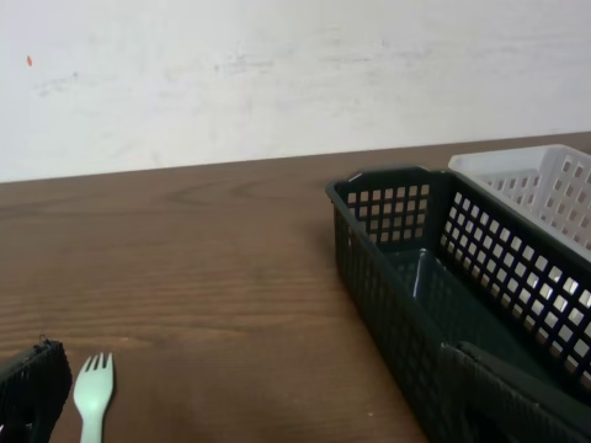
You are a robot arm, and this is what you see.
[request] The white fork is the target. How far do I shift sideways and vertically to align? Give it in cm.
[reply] left: 10.9 / down: 15.1
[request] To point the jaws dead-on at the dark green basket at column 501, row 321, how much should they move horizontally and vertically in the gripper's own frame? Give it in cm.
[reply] right: 20.0 / down: 13.7
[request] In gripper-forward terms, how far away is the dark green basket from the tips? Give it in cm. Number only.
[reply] 17.7
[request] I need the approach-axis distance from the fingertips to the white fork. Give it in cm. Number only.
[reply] 13.2
